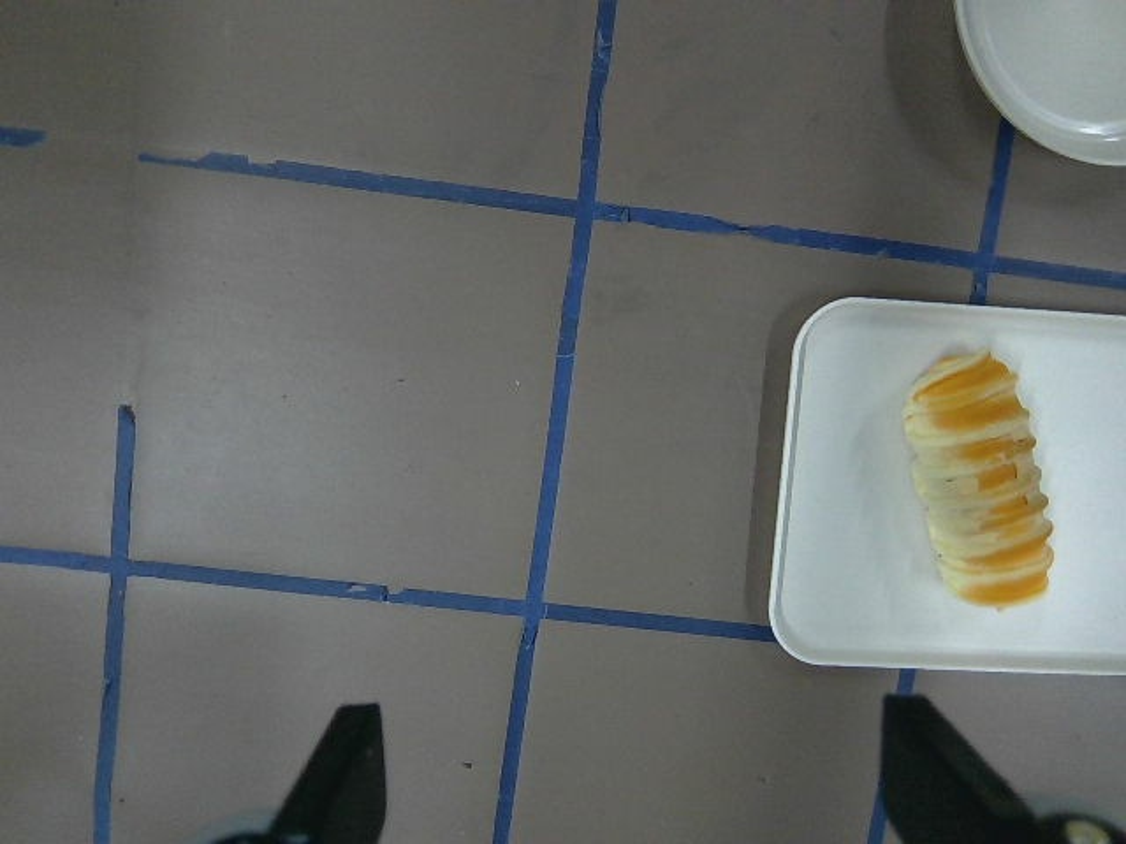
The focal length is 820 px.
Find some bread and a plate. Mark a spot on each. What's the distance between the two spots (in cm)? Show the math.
Bread: at (975, 470), depth ≈ 45.4 cm
Plate: at (857, 593), depth ≈ 49.8 cm
Gap in the image plane ≈ 9.2 cm
Depth gap = 49.8 - 45.4 = 4.4 cm
Distance = sqrt(gap in the image plane^2 + depth gap^2) = sqrt(9.2^2 + 4.4^2) = 10.2 cm
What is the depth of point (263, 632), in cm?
48.8
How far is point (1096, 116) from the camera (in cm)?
46.1
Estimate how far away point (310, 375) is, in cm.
47.0
